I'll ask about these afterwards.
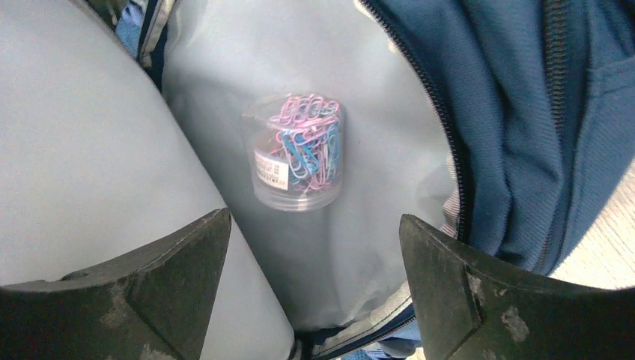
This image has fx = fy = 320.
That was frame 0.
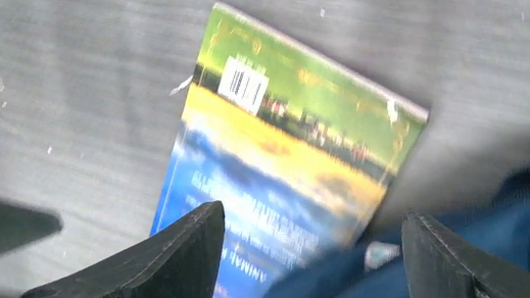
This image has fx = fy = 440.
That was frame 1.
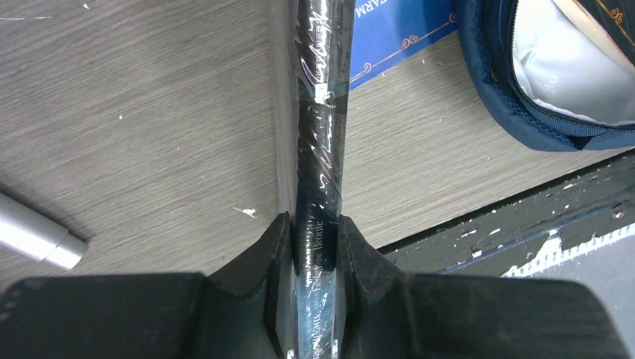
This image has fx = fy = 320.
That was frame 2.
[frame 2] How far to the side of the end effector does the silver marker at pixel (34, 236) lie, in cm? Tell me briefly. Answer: Just about 21.5 cm to the left.
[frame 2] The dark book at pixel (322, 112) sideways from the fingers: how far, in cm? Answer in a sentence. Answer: I'd say 0.5 cm to the right.
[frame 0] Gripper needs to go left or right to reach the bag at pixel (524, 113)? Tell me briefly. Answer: Right, that's it.
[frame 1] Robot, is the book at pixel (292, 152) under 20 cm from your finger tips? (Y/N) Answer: Y
